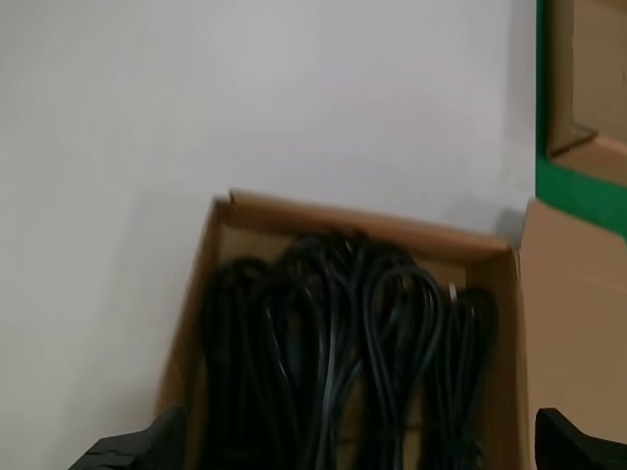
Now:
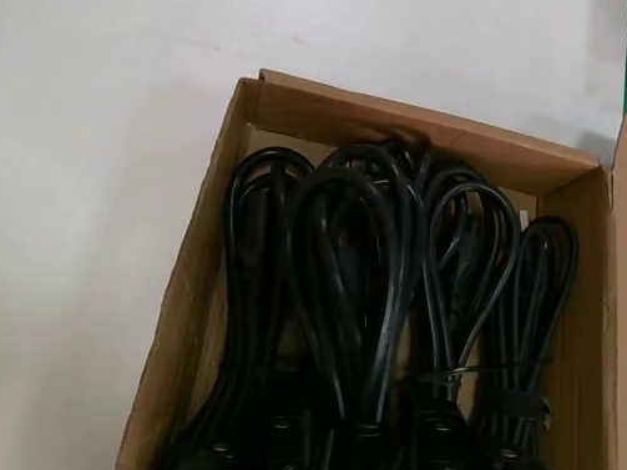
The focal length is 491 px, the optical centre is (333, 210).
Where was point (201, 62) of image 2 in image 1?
[179, 176]
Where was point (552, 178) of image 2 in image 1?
[474, 256]
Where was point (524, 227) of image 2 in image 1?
[453, 298]
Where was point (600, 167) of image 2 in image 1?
[509, 248]
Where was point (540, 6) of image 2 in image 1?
[462, 103]
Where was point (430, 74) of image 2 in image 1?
[372, 169]
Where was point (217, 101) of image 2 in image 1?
[194, 208]
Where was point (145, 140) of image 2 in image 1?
[135, 247]
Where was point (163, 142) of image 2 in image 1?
[151, 247]
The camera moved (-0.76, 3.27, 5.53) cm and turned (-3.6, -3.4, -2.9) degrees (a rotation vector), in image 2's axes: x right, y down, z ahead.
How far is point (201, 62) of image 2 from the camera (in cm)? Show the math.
Match in image 1: (179, 176)
Lens distortion: small
Corrected for the turn = (179, 176) rotated by (3.6, 3.4, 2.9) degrees = (212, 139)
Parallax in y = 139 - 62 = 77 px
Pixels from centre = 139 - 210 = -71 px
Depth = (focal length × move down - pixels from centre × move ahead) / parallax = (491 × 3.27 - (-71) × 5.53) / 77 = (1605.57 - (-392.63)) / 77 = 1998.2 / 77 = 26.0 cm
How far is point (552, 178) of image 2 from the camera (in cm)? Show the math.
Match in image 1: (474, 256)
Lens distortion: small
Corrected for the turn = (474, 256) rotated by (3.6, 3.4, 2.9) degrees = (504, 234)
Parallax in y = 234 - 178 = 56 px
Pixels from centre = 234 - 210 = 24 px
Depth = (focal length × move down - pixels from centre × move ahead) / parallax = (491 × 3.27 - 24 × 5.53) / 56 = (1605.57 - 132.72) / 56 = 1472.85 / 56 = 26.3 cm
